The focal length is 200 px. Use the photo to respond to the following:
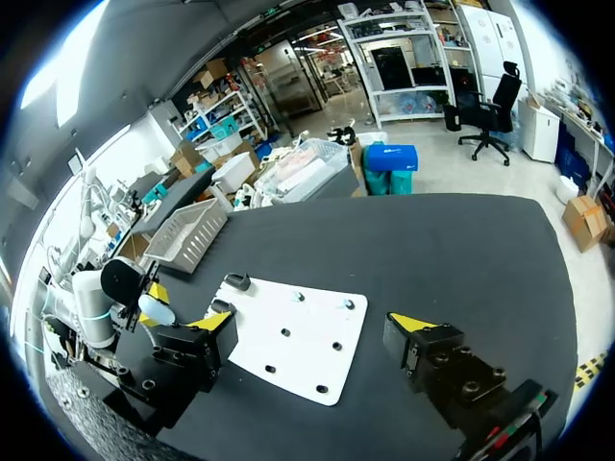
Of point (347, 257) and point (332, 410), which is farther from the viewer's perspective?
point (347, 257)

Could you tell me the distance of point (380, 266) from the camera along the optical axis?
30.0cm

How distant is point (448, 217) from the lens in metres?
0.301

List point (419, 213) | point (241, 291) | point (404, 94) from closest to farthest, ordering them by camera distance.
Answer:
point (419, 213), point (241, 291), point (404, 94)

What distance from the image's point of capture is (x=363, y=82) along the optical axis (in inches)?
89.55

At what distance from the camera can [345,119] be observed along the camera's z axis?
334.3cm

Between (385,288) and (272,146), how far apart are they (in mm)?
3525

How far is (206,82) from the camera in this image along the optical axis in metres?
2.522

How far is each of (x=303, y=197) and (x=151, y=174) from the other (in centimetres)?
456.1

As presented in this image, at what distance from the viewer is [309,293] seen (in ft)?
1.006

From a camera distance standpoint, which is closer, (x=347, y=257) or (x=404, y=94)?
(x=347, y=257)

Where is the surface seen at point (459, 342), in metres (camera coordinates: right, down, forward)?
(0.058, 0.039, 0.056)

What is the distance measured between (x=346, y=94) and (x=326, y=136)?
3136 mm

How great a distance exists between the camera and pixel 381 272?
0.292 metres

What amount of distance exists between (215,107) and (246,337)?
4.556 metres

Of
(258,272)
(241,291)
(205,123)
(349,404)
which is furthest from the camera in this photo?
(205,123)

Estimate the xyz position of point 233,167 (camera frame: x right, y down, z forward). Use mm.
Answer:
(-713, -678, 1681)

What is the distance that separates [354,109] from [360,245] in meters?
4.504

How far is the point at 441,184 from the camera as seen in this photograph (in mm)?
1405

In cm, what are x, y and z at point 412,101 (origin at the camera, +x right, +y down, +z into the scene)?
(142.6, -197.6, 209.0)

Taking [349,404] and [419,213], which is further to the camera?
[419,213]

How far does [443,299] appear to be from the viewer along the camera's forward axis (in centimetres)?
22.4

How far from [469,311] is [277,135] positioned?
12.474 feet
